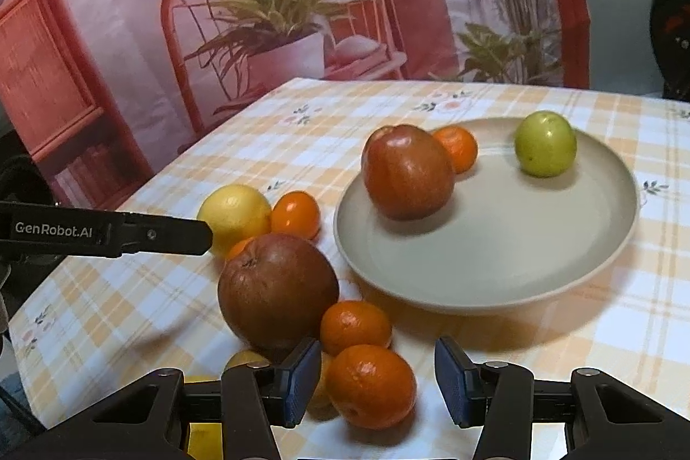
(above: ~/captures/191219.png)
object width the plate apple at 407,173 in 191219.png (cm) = 6.0
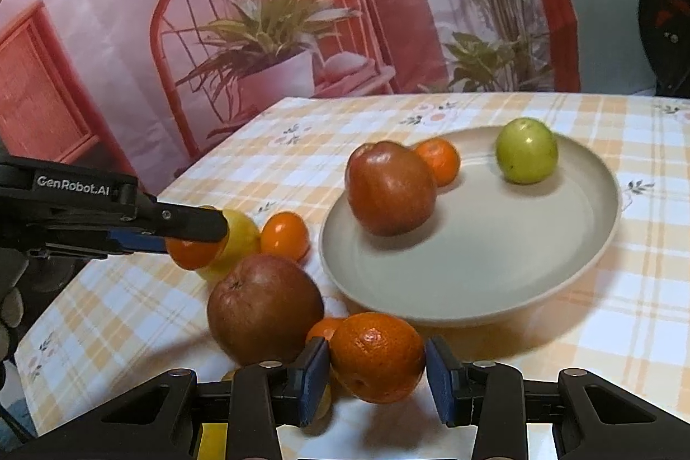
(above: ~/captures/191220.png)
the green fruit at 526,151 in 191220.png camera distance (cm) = 26.3
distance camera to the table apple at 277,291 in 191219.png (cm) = 20.3
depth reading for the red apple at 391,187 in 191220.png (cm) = 26.1
